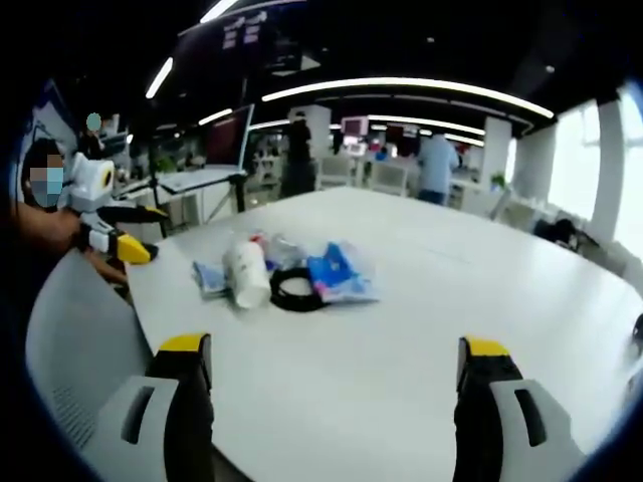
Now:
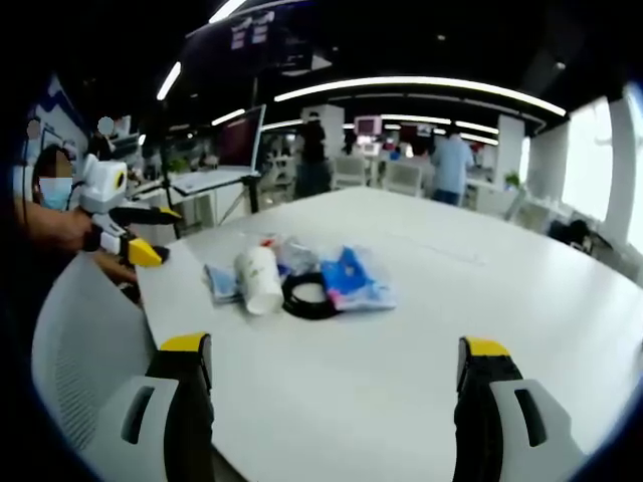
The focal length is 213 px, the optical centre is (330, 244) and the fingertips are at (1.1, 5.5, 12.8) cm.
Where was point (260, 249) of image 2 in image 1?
[249, 244]
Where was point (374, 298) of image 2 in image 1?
[359, 291]
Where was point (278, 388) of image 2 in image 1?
[269, 379]
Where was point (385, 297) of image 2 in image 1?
[369, 290]
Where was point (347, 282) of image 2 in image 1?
[332, 276]
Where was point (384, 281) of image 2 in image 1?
[369, 275]
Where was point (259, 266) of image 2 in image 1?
[248, 261]
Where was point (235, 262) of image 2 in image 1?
[224, 258]
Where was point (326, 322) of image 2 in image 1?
[313, 315]
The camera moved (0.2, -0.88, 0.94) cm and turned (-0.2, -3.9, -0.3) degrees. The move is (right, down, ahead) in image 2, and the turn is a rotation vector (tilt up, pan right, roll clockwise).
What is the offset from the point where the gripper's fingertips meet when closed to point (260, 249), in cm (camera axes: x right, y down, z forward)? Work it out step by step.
In image 1: (249, 244)
Lens distortion: small
With the camera's turn undone = (249, 244) rotated by (0.2, 3.9, 0.3) degrees = (265, 243)
Shift in y = 243 − 249 = -6 px, too small to triangulate
Depth ≈ 31.3 cm
Right of the camera ≈ -10.6 cm
Down from the camera ≈ 0.7 cm
From the fingertips = (right, down, depth) − fingertips = (-10.6, 0.7, 31.3) − (1.1, 5.5, 12.8) = (-11.7, -4.8, 18.5) cm
Is that point where the fingertips would close? no
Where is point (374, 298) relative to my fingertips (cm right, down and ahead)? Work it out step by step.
In image 1: (359, 291)
Lens distortion: small
With the camera's turn undone = (359, 291) rotated by (0.2, 3.9, 0.3) degrees = (374, 291)
Shift in y = 291 − 298 = -7 px, too small to triangulate
Depth ≈ 29.6 cm
Right of the camera ≈ 6.3 cm
Down from the camera ≈ 7.8 cm
From the fingertips = (right, down, depth) − fingertips = (6.3, 7.8, 29.6) − (1.1, 5.5, 12.8) = (5.2, 2.3, 16.8) cm
Is that point where the fingertips would close? no
